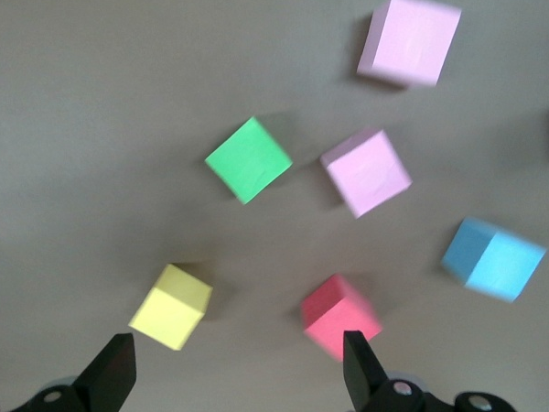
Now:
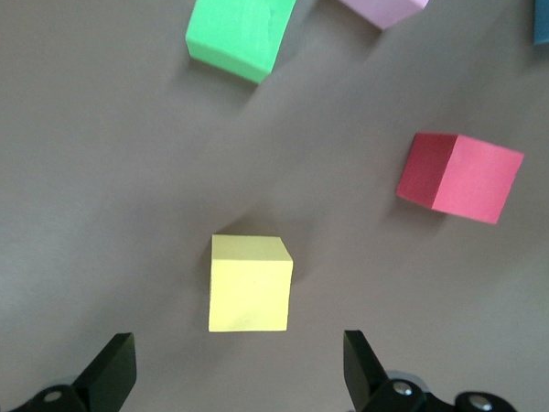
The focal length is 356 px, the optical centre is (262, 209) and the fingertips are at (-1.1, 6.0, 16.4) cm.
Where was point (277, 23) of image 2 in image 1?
[264, 179]
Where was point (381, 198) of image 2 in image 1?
[290, 301]
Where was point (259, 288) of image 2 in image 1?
[173, 318]
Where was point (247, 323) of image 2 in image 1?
[156, 334]
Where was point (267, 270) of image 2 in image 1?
[184, 310]
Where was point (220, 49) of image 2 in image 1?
[223, 176]
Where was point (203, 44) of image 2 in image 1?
[214, 168]
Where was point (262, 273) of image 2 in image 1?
[179, 310]
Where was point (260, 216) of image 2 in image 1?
[205, 268]
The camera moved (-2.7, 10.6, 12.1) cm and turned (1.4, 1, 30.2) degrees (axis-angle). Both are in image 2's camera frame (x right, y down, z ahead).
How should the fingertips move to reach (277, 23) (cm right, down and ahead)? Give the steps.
Match in image 1: (264, 179)
Lens distortion: small
Without the rotation = (264, 179) rotated by (-1.4, -1, -30.2) degrees = (245, 192)
Disparity in y = 192 - 23 = 169 px
Pixels from centre = 192 - 209 = -17 px
Depth = (focal length * move down - pixels from centre * move ahead) / disparity = (356 * 10.6 - (-17) * 12.1) / 169 = (3773.6 - (-205.7)) / 169 = 3979.3 / 169 = 23.5 cm
Right of the camera: about 1.0 cm
Down from the camera: about -12.4 cm
Offset = (right, down, depth) - fingertips = (1.0, -12.4, 23.5) - (-1.1, 6.0, 16.4) = (2.1, -18.4, 7.1) cm
Would closing now pinch that exact spot? no
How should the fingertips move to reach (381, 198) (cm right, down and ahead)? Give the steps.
Match in image 1: (290, 301)
Lens distortion: small
Without the rotation = (290, 301) rotated by (-1.4, -1, -30.2) degrees = (329, 285)
Disparity in y = 285 - 198 = 87 px
Pixels from centre = 285 - 209 = 76 px
Depth = (focal length * move down - pixels from centre * move ahead) / disparity = (356 * 10.6 - 76 * 12.1) / 87 = (3773.6 - 919.6) / 87 = 2854 / 87 = 32.8 cm
Right of the camera = (x - centre x) * depth / focal length = (381 - 262) * 32.8 / 356 = 11.0 cm
Down from the camera = (y - centre y) * depth / focal length = (198 - 209) * 32.8 / 356 = -1.0 cm
Offset = (right, down, depth) - fingertips = (11.0, -1.0, 32.8) - (-1.1, 6.0, 16.4) = (12.1, -7.0, 16.4) cm
Would closing now pinch that exact spot? no
